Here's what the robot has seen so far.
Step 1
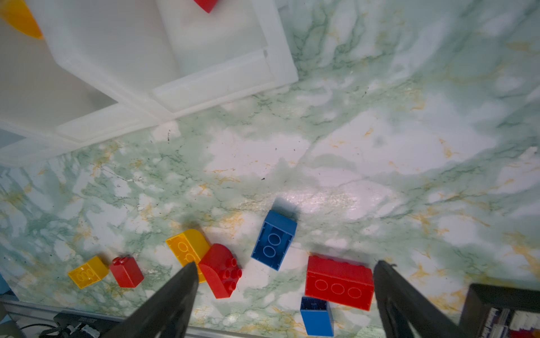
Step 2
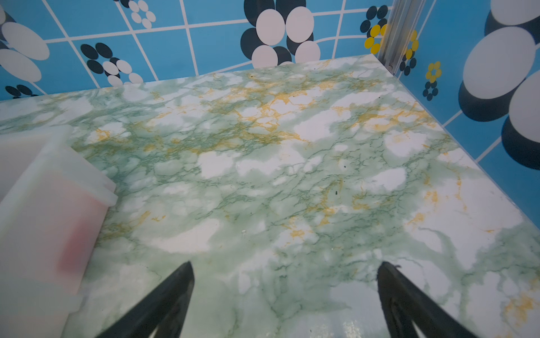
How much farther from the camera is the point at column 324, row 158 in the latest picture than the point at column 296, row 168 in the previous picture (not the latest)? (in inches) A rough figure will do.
2 inches.
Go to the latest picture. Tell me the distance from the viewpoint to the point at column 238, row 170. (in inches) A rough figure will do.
9 inches.
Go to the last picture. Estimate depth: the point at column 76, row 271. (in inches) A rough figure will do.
6 inches.
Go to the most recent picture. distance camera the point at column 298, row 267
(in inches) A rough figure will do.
6 inches.
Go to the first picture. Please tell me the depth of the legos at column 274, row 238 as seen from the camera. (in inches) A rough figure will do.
7 inches.
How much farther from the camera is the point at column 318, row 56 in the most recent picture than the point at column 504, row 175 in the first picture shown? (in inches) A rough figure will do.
10 inches.
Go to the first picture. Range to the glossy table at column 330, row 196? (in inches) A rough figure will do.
7 inches.
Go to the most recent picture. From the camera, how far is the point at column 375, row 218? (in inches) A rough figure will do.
7 inches.
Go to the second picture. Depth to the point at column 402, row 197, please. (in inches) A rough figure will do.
8 inches.
